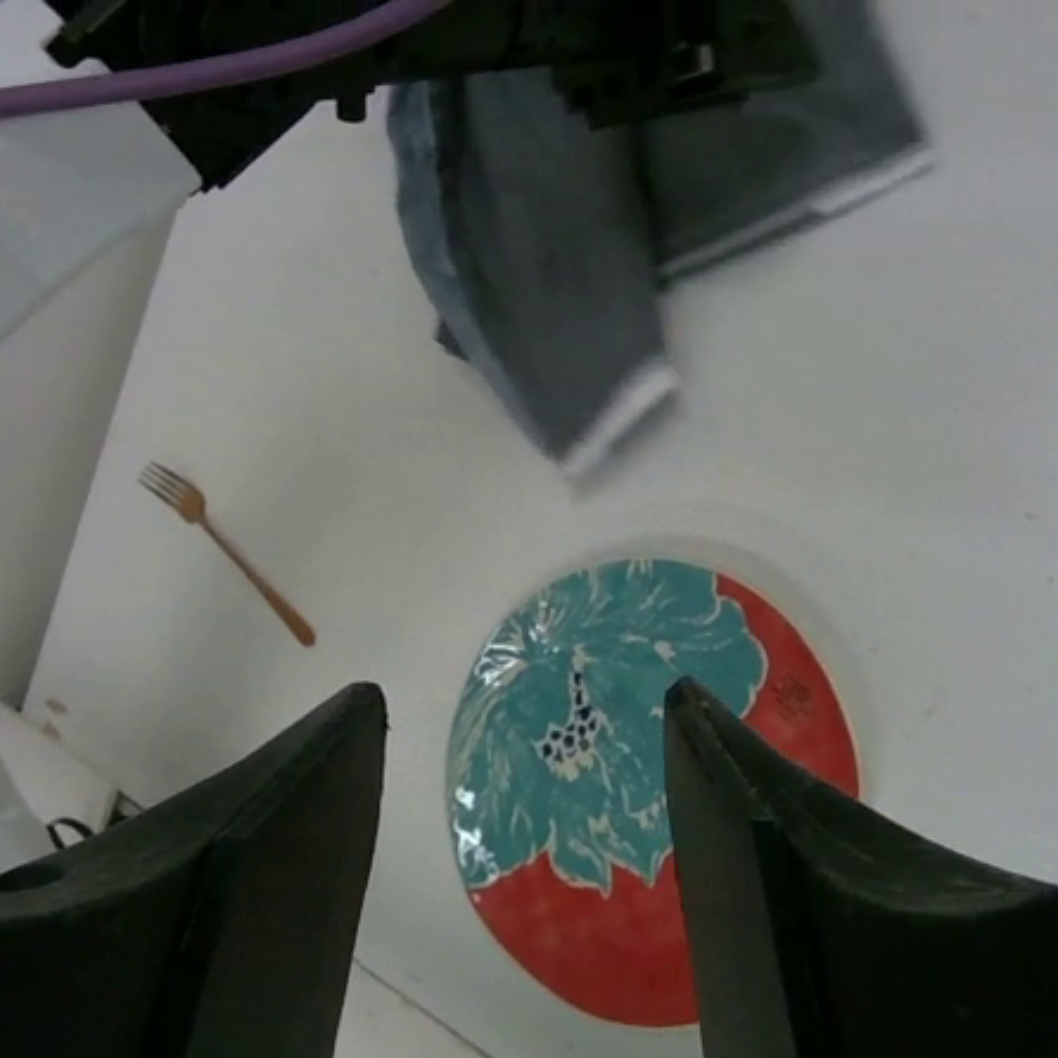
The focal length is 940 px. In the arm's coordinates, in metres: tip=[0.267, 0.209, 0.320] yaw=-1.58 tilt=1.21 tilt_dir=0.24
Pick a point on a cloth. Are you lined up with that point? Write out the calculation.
Cloth: pixel (546, 226)
Where the gripper would land if it went straight down: (925, 773)
Gap right in the picture: about -0.127 m
Gap up in the picture: about 0.257 m
Picture right, in the arm's axes = (cos(yaw), sin(yaw)) = (cos(-1.58), sin(-1.58)) = (-0.009, -1.000)
Picture up, in the arm's axes = (-sin(yaw), cos(yaw)) = (1.000, -0.009)
Move = gap right * picture right + gap up * picture up = -0.127 * (-0.009, -1.000) + 0.257 * (1.000, -0.009) = (0.258, 0.125) m
Target = tip + move = (0.267, 0.209) + (0.258, 0.125) = (0.525, 0.334) m
Length of the move = sqrt(0.258^2 + 0.125^2) = 0.287 m
Lined up (within 0.02 m)? 0.287 >= 0.02, so no
